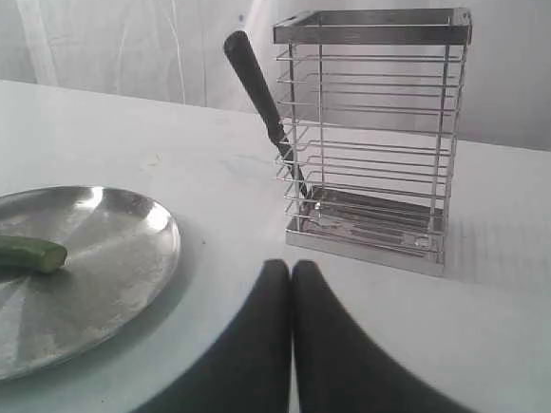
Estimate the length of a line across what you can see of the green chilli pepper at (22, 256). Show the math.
Actual span ≈ 2.9 cm
Opposite edges: (21, 268), (25, 236)
Span in the image = √((25 − 21)² + (268 − 236)²) = 32 px
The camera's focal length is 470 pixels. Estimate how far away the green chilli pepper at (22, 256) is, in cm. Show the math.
Depth = focal length × actual span ÷ span in the image = 470 × 2.9 ÷ 32 = 42.6 cm
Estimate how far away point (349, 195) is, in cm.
54.1
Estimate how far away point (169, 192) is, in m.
0.553
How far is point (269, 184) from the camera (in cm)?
58.2
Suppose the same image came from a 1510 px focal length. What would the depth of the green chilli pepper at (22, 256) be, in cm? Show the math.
Depth = focal length × actual span ÷ span in the image = 1510 × 2.9 ÷ 32 = 136.8 cm
